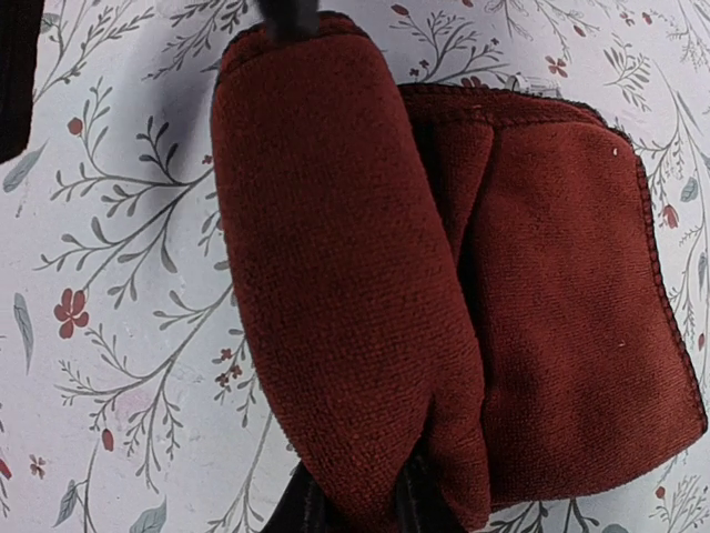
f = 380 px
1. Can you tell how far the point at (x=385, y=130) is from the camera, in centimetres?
8.3
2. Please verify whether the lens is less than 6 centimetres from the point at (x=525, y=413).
no
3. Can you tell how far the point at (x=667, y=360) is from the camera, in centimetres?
11.0
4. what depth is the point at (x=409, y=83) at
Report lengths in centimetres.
13.0
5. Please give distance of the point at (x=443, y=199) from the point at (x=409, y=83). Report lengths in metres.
0.050
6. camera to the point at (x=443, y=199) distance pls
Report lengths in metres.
0.114
